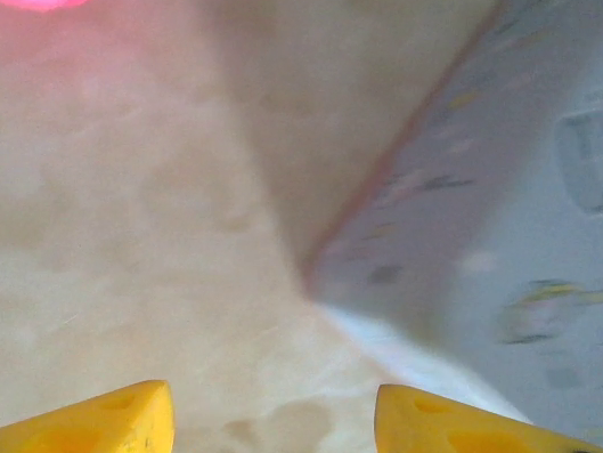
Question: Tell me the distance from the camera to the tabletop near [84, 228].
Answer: Around 13 centimeters

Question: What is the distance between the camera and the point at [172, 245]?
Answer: Around 14 centimeters

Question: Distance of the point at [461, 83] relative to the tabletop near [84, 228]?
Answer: Around 14 centimeters

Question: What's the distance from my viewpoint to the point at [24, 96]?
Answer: Around 13 centimeters

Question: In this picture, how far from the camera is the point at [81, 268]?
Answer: Around 13 centimeters

